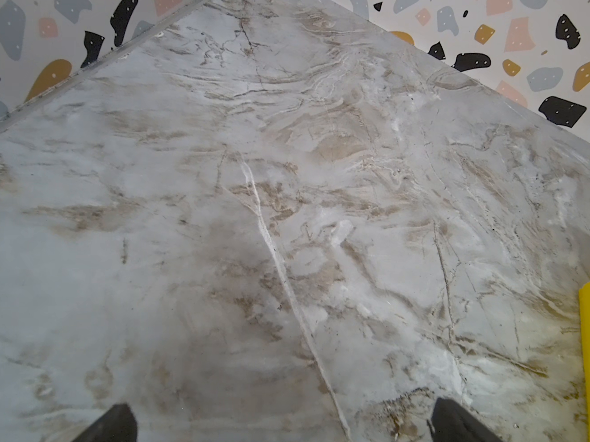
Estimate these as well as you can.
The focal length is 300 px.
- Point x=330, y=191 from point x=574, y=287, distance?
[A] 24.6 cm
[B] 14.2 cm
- [A]
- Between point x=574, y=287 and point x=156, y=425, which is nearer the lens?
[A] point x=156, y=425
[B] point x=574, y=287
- [A]
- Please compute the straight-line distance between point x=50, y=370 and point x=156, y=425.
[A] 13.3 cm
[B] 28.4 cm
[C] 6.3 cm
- [C]
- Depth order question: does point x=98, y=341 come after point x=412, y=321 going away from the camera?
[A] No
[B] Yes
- [A]
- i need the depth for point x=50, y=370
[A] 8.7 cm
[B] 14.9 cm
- [B]
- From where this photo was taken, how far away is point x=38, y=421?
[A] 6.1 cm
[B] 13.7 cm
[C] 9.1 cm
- [B]
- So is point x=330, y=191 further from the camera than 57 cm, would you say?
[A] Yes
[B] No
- [B]
